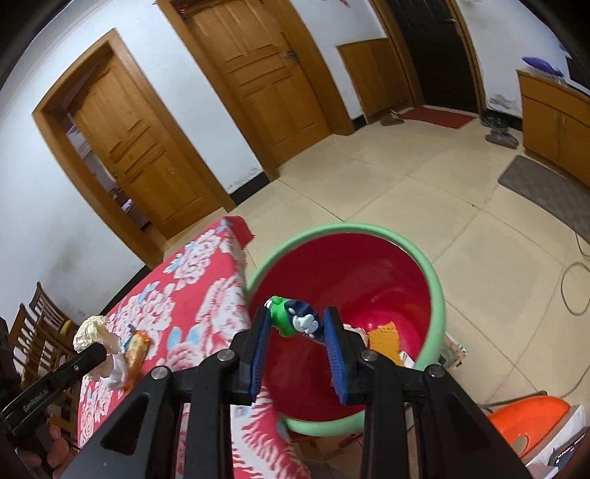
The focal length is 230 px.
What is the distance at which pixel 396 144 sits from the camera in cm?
144.7

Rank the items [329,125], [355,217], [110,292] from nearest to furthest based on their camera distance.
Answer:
[355,217], [110,292], [329,125]

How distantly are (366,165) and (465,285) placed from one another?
3.507ft

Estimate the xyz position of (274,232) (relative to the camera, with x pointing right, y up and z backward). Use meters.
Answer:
(-0.128, 0.142, -1.348)

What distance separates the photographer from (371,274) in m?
0.324

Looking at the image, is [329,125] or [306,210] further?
[329,125]

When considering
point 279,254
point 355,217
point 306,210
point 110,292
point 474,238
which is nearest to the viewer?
point 279,254

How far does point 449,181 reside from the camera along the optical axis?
0.975 meters

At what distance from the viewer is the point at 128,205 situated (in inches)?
82.26

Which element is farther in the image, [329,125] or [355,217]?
[329,125]

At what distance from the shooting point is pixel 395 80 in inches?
66.38

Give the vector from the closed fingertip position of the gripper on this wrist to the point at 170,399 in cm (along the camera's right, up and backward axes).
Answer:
(-4.5, -1.4, 7.1)

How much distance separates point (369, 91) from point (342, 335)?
242.1 cm

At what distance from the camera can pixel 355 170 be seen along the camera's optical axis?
1.426 metres

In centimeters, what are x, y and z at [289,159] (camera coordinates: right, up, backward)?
(-6.4, 93.8, -206.6)

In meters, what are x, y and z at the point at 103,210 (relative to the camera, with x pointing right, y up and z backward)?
(-1.553, 0.371, -1.307)

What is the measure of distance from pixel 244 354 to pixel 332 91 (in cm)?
221.2

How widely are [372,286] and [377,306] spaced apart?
3.00 inches

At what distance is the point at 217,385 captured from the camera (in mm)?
61

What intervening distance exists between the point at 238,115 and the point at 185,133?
0.427 m

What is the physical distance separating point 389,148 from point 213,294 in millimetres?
1649

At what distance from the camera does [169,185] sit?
1768mm

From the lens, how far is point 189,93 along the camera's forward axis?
1.201 meters

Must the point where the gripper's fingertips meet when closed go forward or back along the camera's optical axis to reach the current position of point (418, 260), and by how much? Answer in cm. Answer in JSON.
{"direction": "forward", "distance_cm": 6.8}

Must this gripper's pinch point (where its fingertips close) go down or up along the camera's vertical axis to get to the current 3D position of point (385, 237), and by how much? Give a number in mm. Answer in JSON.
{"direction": "up", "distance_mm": 58}

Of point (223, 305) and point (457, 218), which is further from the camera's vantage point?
point (457, 218)

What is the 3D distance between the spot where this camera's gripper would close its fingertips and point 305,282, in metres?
0.217
